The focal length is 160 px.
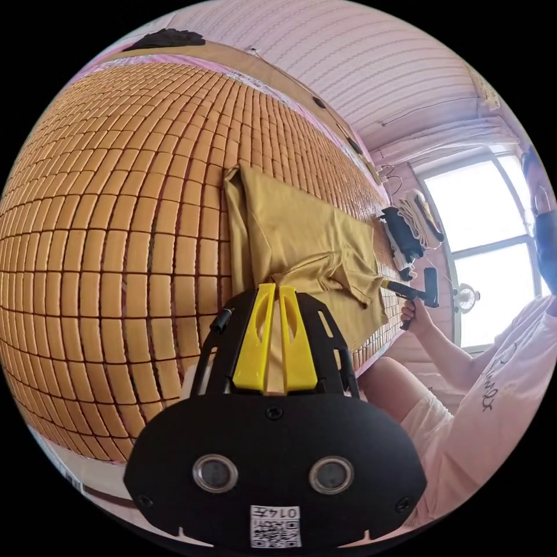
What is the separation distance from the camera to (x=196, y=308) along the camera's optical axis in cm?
15.9

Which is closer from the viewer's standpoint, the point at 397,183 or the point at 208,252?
the point at 208,252

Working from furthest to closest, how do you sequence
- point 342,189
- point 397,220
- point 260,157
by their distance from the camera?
point 397,220
point 342,189
point 260,157

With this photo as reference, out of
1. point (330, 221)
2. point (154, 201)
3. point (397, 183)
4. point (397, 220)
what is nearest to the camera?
point (154, 201)

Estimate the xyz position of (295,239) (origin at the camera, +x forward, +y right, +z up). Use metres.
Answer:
(0.259, 0.025, 0.072)

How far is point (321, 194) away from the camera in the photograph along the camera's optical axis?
1.200ft

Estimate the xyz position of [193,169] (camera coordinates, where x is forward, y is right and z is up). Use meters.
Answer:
(0.169, -0.116, 0.154)

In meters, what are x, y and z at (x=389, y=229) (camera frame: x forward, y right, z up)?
(0.752, 0.602, 0.301)

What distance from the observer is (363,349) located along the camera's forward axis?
377 millimetres

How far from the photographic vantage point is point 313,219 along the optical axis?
0.991ft

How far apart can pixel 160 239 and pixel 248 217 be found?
115 millimetres

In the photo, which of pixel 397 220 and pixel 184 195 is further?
pixel 397 220

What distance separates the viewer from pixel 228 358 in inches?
2.66

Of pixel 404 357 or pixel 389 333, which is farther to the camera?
pixel 404 357

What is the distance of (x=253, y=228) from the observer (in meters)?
0.204

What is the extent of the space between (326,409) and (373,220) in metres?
0.796

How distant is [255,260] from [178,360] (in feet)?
0.472

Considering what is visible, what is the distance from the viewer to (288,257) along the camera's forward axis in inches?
9.67

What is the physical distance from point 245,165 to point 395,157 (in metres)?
2.182

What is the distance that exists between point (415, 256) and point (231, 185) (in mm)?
929

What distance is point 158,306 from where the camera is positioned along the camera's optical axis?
0.133m

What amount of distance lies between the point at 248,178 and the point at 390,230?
0.849 m

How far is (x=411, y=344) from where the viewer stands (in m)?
1.404
